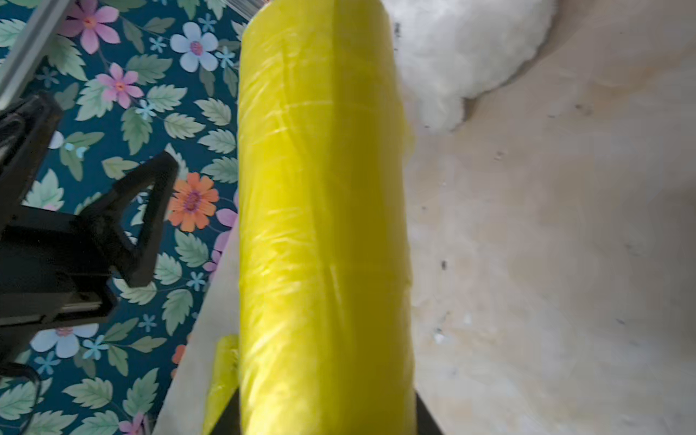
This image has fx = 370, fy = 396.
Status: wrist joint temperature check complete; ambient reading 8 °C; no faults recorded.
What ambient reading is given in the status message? The ambient reading is 8 °C.
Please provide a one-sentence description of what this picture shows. A glossy yellow cylindrical object fills the centre of the view above a pale, marked surface, with a dark floral-patterned material and a black mechanical part to the left and something white and fluffy at the top.
What's the distance between the point at (53, 33) and the point at (70, 5)? Measure in cm. 5.0 centimeters
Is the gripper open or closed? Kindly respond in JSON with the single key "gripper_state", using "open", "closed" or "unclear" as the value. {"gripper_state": "unclear"}
Are the camera and the point at (180, 209) less than 30 centimeters apart? no
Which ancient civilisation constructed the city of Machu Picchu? The Inca civilisation.
i need the depth for the yellow roll seen at (323, 213)
Measure in cm. 7.3 centimeters
please estimate depth for the point at (526, 212)
Measure in cm. 23.3 centimeters
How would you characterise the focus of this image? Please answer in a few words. Soft and somewhat blurry.
